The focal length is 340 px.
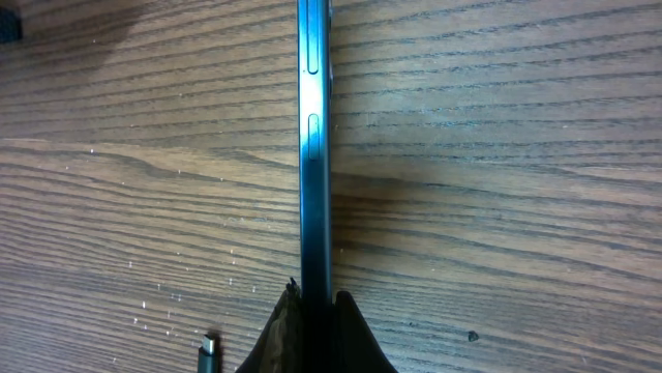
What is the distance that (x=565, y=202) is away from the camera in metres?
0.134

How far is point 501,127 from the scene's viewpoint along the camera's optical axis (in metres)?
0.138

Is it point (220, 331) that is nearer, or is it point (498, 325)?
point (498, 325)

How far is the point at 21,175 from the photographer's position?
0.192m

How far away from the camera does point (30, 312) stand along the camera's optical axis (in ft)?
0.639

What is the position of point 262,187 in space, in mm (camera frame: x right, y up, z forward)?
(-32, -1, 161)

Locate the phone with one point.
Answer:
(314, 155)

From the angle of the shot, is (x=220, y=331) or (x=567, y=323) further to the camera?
(x=220, y=331)

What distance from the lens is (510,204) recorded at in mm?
139

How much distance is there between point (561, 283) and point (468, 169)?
5.9 centimetres

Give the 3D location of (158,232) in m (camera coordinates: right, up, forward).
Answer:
(-0.088, -0.025, 0.174)

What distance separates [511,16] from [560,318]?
0.125 metres

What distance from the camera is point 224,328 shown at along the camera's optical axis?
168mm

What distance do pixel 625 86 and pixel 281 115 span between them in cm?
14.0

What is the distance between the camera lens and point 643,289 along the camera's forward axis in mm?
130

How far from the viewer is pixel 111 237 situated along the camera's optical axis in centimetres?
18.1

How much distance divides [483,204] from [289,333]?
0.349ft
